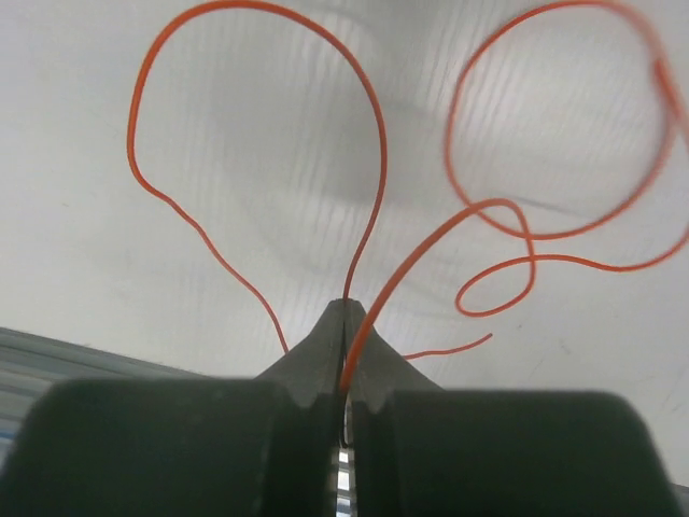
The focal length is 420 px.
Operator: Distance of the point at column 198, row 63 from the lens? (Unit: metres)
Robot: 0.174 metres
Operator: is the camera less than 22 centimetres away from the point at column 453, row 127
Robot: yes
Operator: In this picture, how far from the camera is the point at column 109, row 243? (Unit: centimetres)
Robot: 22.0 centimetres
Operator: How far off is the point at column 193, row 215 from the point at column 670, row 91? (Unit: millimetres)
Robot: 214 millimetres
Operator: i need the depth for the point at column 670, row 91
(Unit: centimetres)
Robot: 16.5 centimetres
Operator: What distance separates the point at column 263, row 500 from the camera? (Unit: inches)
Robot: 1.2 inches
